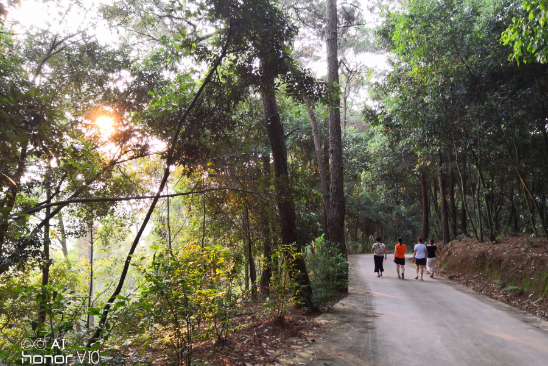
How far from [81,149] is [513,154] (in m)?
14.0

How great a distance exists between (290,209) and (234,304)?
128 inches

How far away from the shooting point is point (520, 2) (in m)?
9.41

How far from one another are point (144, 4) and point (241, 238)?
908cm

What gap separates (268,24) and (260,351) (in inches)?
203

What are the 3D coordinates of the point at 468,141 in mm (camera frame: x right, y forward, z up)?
(6583, 11578, 1411)

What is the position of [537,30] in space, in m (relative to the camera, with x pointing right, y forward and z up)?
(4.59, 5.97, 2.66)

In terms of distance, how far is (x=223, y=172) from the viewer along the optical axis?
26.1 feet

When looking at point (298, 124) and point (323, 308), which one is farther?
point (298, 124)

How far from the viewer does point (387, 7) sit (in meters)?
14.2

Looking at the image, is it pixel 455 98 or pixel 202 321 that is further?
pixel 455 98

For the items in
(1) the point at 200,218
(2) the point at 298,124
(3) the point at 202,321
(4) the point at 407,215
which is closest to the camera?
(3) the point at 202,321

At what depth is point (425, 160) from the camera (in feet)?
58.0

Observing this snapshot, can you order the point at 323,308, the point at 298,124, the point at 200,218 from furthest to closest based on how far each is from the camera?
the point at 298,124, the point at 200,218, the point at 323,308

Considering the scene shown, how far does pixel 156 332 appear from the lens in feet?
14.0

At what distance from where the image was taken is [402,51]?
478 inches

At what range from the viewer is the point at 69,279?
16.0m

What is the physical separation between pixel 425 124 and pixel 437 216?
53.2ft

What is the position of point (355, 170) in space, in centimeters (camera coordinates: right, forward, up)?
(500, 2088, 76)

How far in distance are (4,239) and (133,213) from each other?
1071 centimetres

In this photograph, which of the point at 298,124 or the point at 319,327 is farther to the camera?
the point at 298,124

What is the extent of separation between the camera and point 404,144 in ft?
58.4

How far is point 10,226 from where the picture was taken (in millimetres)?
3578
